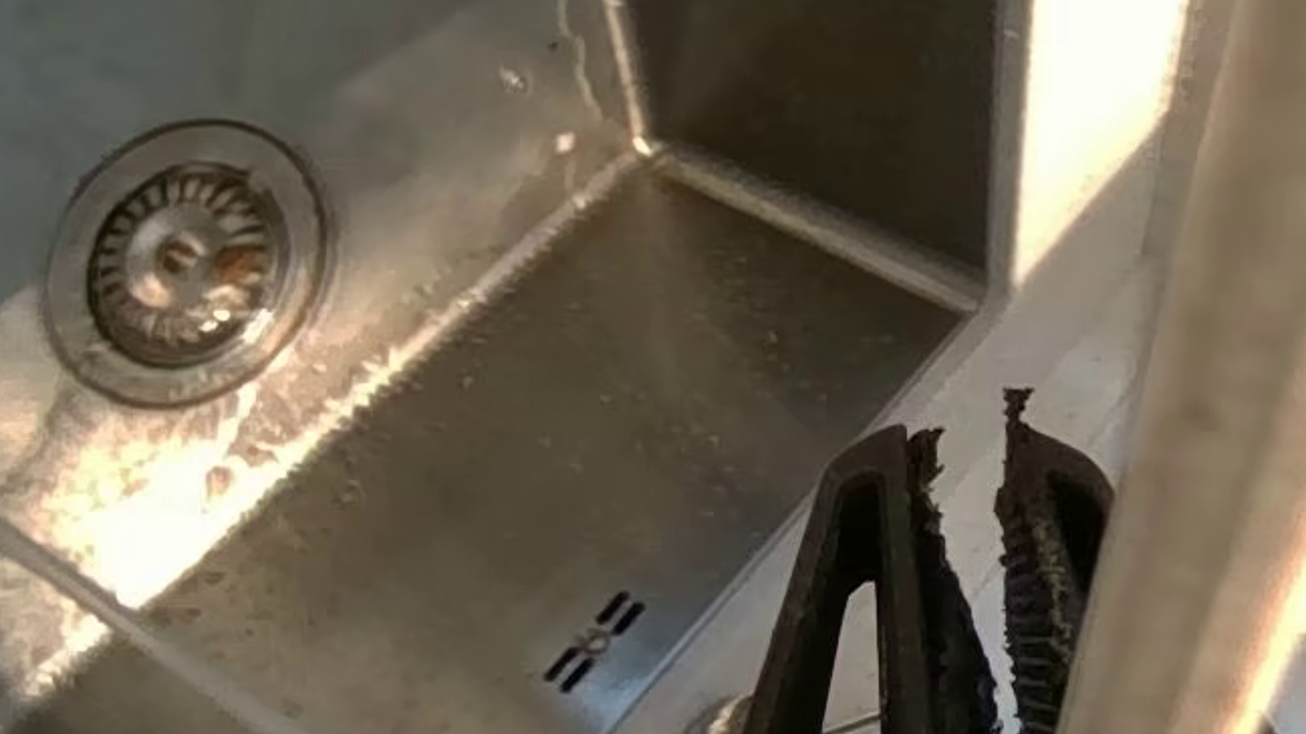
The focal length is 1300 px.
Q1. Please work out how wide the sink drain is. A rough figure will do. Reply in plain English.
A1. My estimate is 11 cm.

